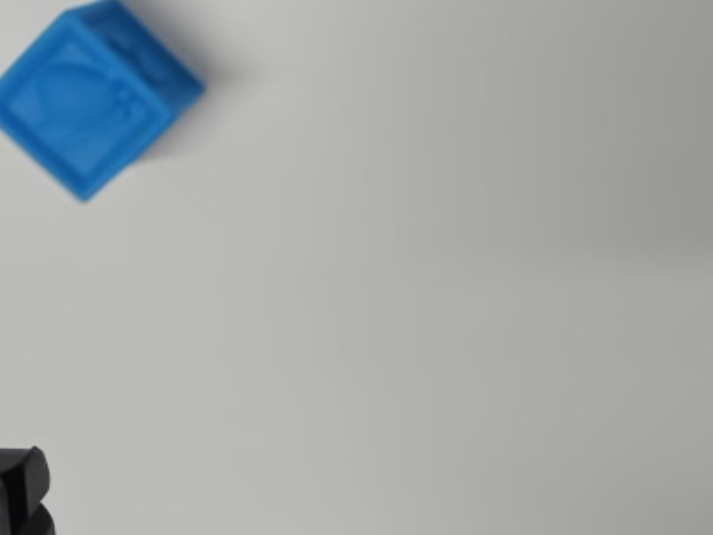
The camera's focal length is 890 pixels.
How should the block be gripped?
By two opposite sides
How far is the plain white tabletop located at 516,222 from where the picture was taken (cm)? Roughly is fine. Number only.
40
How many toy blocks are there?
One
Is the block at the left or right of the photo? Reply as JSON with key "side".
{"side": "left"}
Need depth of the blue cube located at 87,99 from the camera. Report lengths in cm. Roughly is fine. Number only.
35
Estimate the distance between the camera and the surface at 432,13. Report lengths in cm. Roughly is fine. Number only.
37
